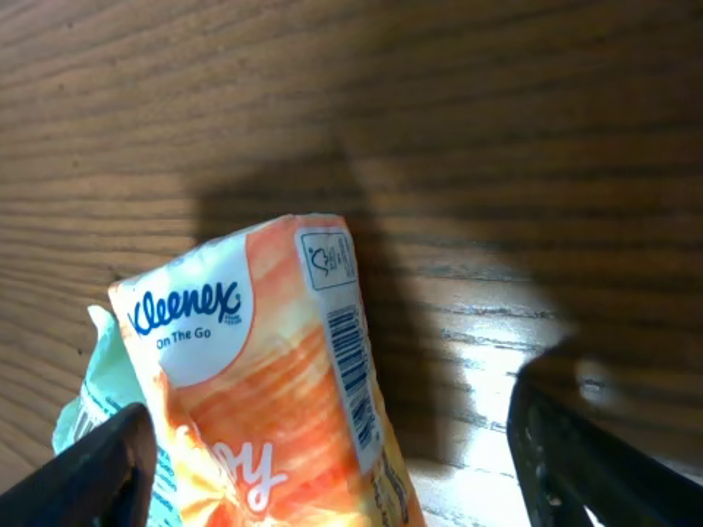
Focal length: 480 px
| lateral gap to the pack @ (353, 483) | Right 0.6 cm |
